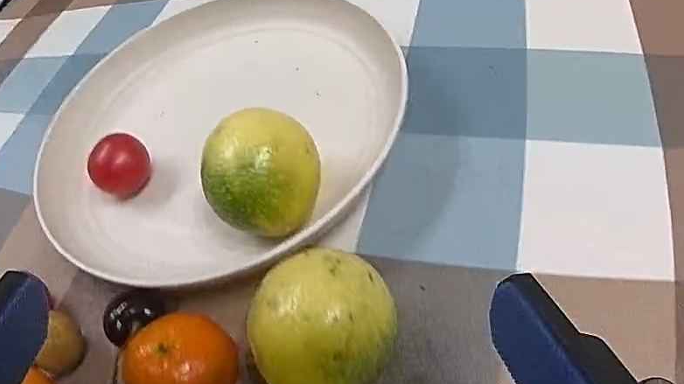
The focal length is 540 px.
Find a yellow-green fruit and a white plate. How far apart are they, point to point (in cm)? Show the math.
Yellow-green fruit: pixel (261, 167), depth ~ 22.5 cm
White plate: pixel (304, 52), depth ~ 34.4 cm
Gap across the image ~ 7.1 cm
Depth gap = 34.4 - 22.5 = 11.9 cm
Straight-line distance = sqrt(gap across the image**2 + depth gap**2) = sqrt(7.1**2 + 11.9**2) = 13.9 cm
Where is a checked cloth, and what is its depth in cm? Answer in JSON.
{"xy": [625, 123], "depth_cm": 23.2}
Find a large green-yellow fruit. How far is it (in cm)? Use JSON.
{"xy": [324, 325], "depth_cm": 16.5}
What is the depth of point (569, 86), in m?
0.261
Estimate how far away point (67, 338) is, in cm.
22.8
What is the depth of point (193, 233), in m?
0.273
